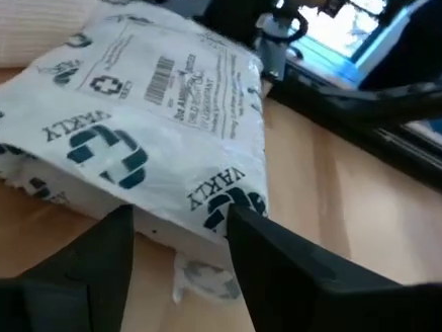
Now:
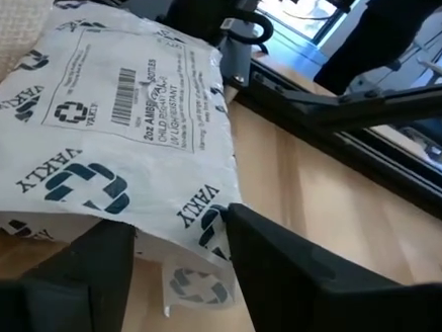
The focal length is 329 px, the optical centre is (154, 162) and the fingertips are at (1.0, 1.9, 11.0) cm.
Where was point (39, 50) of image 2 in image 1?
[86, 33]
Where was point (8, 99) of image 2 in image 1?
[49, 67]
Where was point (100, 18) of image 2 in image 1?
[147, 15]
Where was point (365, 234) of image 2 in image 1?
[412, 235]
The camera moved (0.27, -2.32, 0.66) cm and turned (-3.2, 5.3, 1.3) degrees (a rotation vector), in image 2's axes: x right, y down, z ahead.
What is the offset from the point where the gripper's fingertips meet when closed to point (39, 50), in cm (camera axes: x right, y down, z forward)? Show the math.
Match in image 1: (86, 33)
Lens distortion: small
Corrected for the turn = (86, 33) rotated by (3.2, -5.3, -1.3) degrees = (48, 10)
Parallax in y = 10 - 50 = -40 px
Pixels from centre = 10 - 162 = -152 px
Depth = (focal length × move down - pixels from centre × move ahead) / parallax = (329 × (-2.32) - (-152) × 0.66) / (-40) = (-763.28 - (-100.32)) / (-40) = -662.96 / (-40) = 16.6 cm
Right of the camera = (x - centre x) × depth / focal length = (39 - 154) × 16.6 / 329 = -5.8 cm
Down from the camera = (y - centre y) × depth / focal length = (50 - 162) × 16.6 / 329 = -5.7 cm
Offset = (right, down, depth) - fingertips = (-5.8, -5.7, 16.6) - (1.0, 1.9, 11.0) = (-6.8, -7.6, 5.6) cm
Between the fingers? no
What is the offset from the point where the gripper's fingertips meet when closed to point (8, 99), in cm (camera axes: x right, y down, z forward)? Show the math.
Match in image 1: (49, 67)
Lens distortion: small
Corrected for the turn = (49, 67) rotated by (3.2, -5.3, -1.3) degrees = (10, 46)
Parallax in y = 46 - 99 = -53 px
Pixels from centre = 46 - 162 = -116 px
Depth = (focal length × move down - pixels from centre × move ahead) / parallax = (329 × (-2.32) - (-116) × 0.66) / (-53) = (-763.28 - (-76.56)) / (-53) = -686.72 / (-53) = 13.0 cm
Right of the camera = (x - centre x) × depth / focal length = (8 - 154) × 13.0 / 329 = -5.8 cm
Down from the camera = (y - centre y) × depth / focal length = (99 - 162) × 13.0 / 329 = -2.5 cm
Offset = (right, down, depth) - fingertips = (-5.8, -2.5, 13.0) - (1.0, 1.9, 11.0) = (-6.8, -4.4, 2.0) cm
Between the fingers? no
